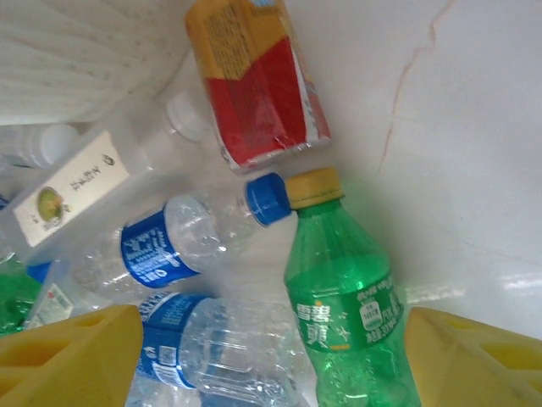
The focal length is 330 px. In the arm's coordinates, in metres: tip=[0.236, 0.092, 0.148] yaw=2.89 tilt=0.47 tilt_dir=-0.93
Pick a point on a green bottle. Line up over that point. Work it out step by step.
Green bottle: pixel (343, 297)
Going straight down, the gripper lands at: (336, 239)
Offset right in the picture: about 0.007 m
Offset up in the picture: about -0.025 m
Picture right, in the arm's axes = (cos(yaw), sin(yaw)) = (cos(2.89), sin(2.89)) = (-0.969, 0.249)
Picture up, in the arm's axes = (-sin(yaw), cos(yaw)) = (-0.249, -0.969)
Move = offset right * picture right + offset up * picture up = 0.007 * (-0.969, 0.249) + (-0.025) * (-0.249, -0.969) = (-0.001, 0.026) m
New position = tip + move = (0.236, 0.092) + (-0.001, 0.026) = (0.235, 0.118) m
Distance to move = sqrt((-0.001)^2 + 0.026^2) = 0.026 m
Lined up already (within 0.02 m)? 0.026 >= 0.02, so no
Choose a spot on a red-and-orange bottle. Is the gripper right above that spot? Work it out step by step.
Red-and-orange bottle: pixel (254, 80)
Going straight down, the gripper lands at: (336, 239)
Offset right in the picture: about -0.040 m
Offset up in the picture: about 0.080 m
Picture right, in the arm's axes = (cos(yaw), sin(yaw)) = (cos(2.89), sin(2.89)) = (-0.969, 0.249)
Picture up, in the arm's axes = (-sin(yaw), cos(yaw)) = (-0.249, -0.969)
Move = offset right * picture right + offset up * picture up = -0.040 * (-0.969, 0.249) + 0.080 * (-0.249, -0.969) = (0.019, -0.087) m
New position = tip + move = (0.236, 0.092) + (0.019, -0.087) = (0.255, 0.005) m
Distance to move = sqrt(0.019^2 + (-0.087)^2) = 0.089 m
Lined up (within 0.02 m)? 0.089 >= 0.02, so no
